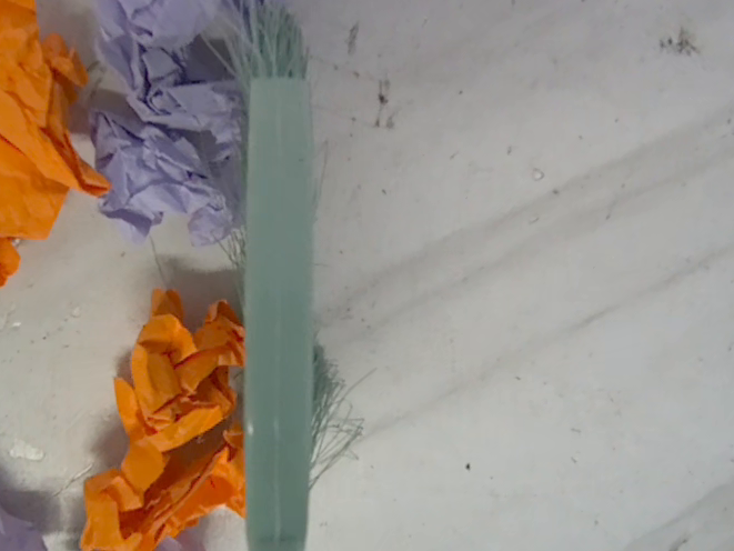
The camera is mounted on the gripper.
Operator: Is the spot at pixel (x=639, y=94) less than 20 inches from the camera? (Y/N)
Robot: Y
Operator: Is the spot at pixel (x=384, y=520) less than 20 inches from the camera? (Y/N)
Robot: Y
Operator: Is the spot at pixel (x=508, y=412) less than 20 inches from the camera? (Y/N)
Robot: Y
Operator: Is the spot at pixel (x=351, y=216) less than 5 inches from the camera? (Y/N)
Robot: N
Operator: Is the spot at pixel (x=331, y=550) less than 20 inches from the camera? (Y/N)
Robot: Y
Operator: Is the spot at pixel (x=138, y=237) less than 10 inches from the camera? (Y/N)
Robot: Y
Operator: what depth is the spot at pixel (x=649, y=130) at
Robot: Looks like 10.0 inches.
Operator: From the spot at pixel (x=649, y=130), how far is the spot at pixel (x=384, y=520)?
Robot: Around 5.8 inches, point to point.
